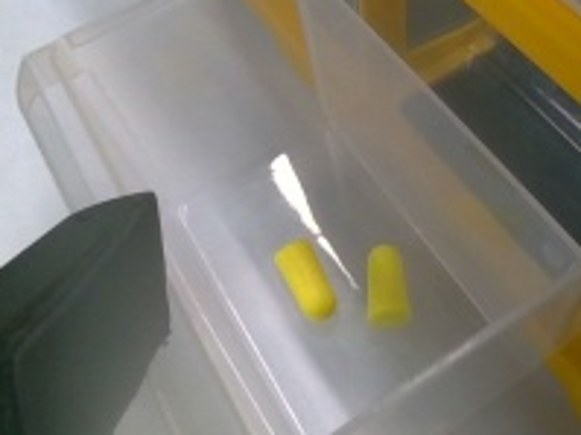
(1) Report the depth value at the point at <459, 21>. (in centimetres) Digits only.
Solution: 23.5
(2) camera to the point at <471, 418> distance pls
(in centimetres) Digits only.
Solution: 19.7
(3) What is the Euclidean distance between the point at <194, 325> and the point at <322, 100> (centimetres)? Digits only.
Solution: 8.9
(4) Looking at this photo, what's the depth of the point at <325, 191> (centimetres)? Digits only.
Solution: 24.8
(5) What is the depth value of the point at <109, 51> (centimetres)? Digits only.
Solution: 16.7
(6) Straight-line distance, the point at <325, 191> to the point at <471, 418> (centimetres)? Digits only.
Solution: 9.9
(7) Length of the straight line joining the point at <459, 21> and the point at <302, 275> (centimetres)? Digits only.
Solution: 11.8
